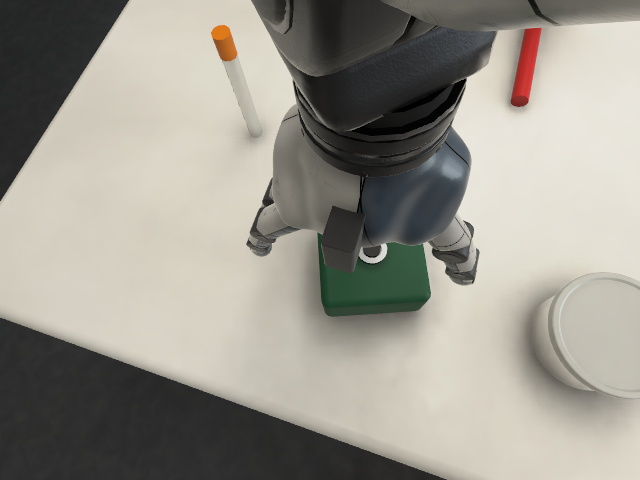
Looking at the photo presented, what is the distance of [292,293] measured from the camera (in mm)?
423

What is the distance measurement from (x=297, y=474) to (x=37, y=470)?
77.7cm

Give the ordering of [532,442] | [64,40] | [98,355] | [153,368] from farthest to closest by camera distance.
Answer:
[64,40]
[98,355]
[153,368]
[532,442]

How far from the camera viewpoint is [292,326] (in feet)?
1.349

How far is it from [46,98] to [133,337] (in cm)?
173.6

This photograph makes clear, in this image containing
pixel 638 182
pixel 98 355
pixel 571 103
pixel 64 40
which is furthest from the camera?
pixel 64 40

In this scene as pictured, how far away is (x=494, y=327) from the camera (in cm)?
39.8

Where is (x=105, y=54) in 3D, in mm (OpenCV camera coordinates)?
(-301, -260, 560)

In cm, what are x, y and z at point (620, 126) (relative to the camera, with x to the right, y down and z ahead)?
(35.3, -13.3, 46.8)

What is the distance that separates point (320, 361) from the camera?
397 millimetres

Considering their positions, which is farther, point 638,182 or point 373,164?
point 638,182

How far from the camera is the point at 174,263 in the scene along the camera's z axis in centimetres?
44.4

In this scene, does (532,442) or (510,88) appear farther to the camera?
(510,88)

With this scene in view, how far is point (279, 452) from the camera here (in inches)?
45.71

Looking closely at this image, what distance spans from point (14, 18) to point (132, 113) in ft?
6.538

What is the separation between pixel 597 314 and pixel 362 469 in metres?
0.994

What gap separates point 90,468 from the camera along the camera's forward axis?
117.8cm

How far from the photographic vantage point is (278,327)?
412 millimetres

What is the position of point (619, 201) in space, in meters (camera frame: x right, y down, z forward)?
(0.328, -0.042, 0.436)

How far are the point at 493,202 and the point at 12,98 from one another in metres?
2.033

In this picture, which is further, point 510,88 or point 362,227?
point 510,88

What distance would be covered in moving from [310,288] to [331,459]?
36.50 inches

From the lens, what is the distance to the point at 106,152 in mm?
502
